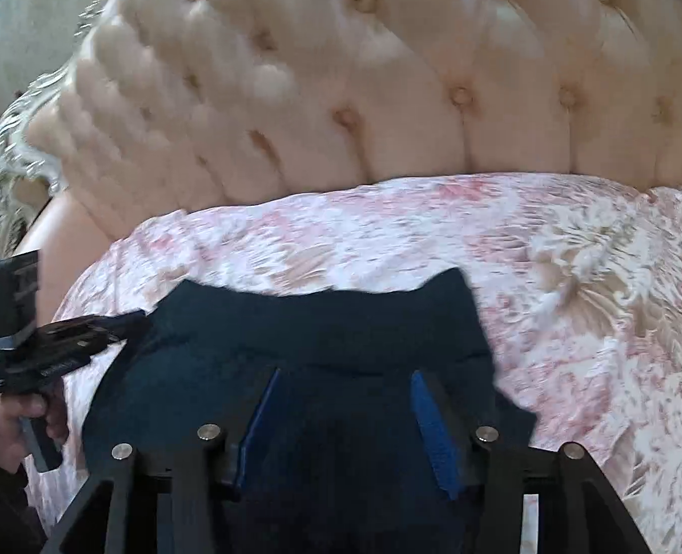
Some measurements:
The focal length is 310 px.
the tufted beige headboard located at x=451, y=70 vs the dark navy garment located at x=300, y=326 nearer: The dark navy garment
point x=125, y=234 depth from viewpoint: 63.5cm
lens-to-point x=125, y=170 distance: 48.2cm
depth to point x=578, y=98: 22.4cm
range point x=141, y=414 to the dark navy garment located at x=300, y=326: 13.4cm
